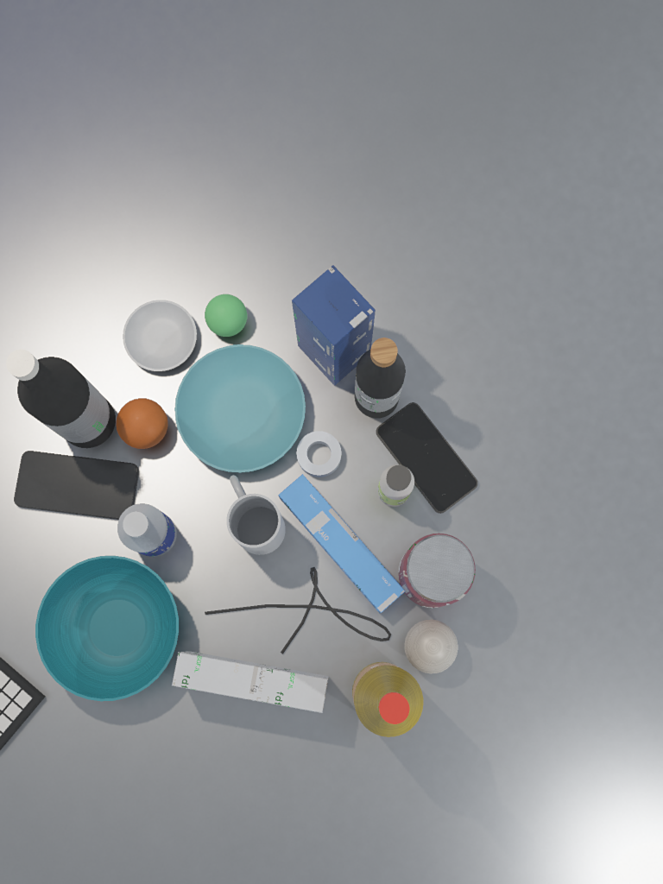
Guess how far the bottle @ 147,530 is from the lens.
About 1.25 m.

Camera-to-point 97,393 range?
About 1.31 m.

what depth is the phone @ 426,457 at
About 1.38 m.

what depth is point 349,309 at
About 1.22 m.

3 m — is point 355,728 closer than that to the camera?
Yes.

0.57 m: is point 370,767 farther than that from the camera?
Yes.

